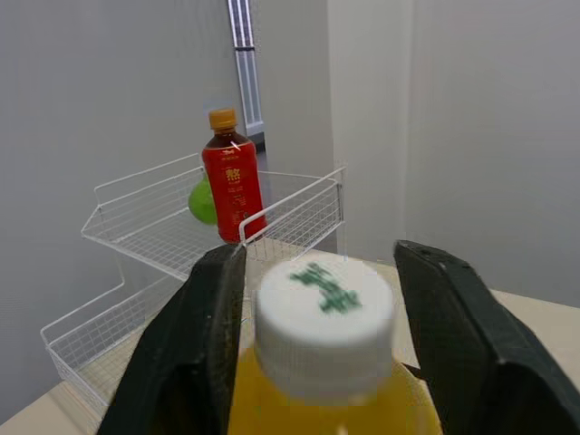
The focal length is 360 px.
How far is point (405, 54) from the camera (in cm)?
88.7
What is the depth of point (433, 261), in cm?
8.1
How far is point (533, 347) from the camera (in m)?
0.06
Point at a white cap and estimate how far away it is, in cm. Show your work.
Position in the image: (324, 310)
Edges: (256, 328), (391, 328)
Apparent size = 391 - 256 = 135 px
Real size ≈ 3.0 cm
Distance from the camera = focal length × real size / apparent size = 360 × 3.0 / 135 = 8.0 cm
